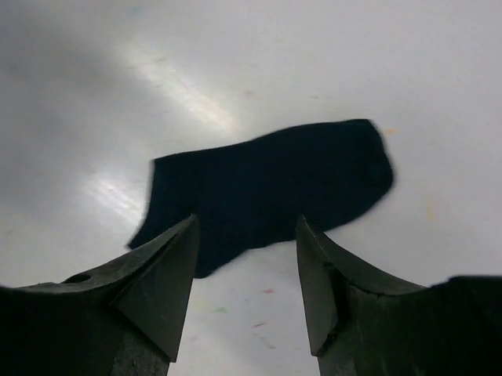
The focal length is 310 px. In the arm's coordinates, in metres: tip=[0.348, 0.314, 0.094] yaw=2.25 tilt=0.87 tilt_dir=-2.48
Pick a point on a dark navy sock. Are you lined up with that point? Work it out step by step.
Dark navy sock: pixel (323, 171)
Spot straight below the gripper: (249, 211)
Error right in the picture ~ 0.053 m
Error up in the picture ~ 0.027 m
Picture right, in the arm's axes = (cos(yaw), sin(yaw)) = (cos(2.25), sin(2.25)) = (-0.628, 0.778)
Picture up, in the arm's axes = (-sin(yaw), cos(yaw)) = (-0.778, -0.628)
Move = error right * picture right + error up * picture up = 0.053 * (-0.628, 0.778) + 0.027 * (-0.778, -0.628) = (-0.054, 0.024) m
New position = tip + move = (0.348, 0.314) + (-0.054, 0.024) = (0.294, 0.338) m
Length of the move = sqrt((-0.054)**2 + 0.024**2) = 0.059 m
Lined up (within 0.02 m)? 0.059 >= 0.02, so no
